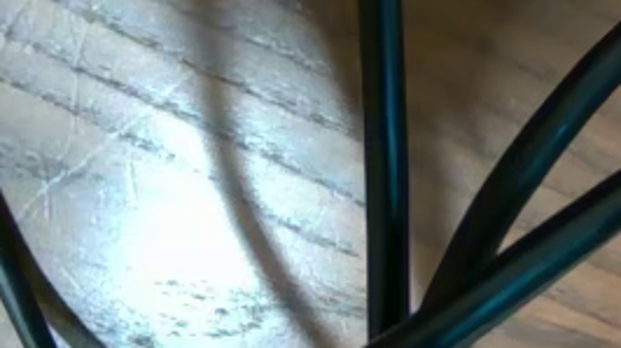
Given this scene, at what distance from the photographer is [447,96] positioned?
11.3 centimetres

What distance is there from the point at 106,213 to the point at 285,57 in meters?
0.039

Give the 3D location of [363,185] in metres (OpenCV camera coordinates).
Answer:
(0.009, 0.002, 0.121)

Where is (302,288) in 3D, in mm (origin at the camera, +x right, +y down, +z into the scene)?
(-1, 20, 132)

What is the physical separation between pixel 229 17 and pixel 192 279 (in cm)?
4.7

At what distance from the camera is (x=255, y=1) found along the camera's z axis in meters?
0.105

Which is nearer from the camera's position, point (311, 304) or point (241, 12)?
point (241, 12)

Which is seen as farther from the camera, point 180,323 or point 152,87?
point 180,323

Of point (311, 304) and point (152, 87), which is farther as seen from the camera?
point (311, 304)

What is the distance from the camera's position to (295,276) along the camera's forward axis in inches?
5.16

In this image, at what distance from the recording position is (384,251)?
0.381ft

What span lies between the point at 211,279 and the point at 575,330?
0.223 ft

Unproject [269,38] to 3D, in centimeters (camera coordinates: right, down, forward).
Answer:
(-0.6, -1.9, 10.8)

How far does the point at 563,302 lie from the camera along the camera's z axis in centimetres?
13.6

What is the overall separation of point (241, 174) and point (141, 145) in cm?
1.6

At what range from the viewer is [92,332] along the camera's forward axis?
0.137 m

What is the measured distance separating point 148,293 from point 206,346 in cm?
1.5

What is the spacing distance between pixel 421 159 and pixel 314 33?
27 mm

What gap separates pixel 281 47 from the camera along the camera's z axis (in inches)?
4.29

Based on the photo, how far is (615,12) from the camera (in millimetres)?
106

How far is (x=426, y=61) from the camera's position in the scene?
0.110 m
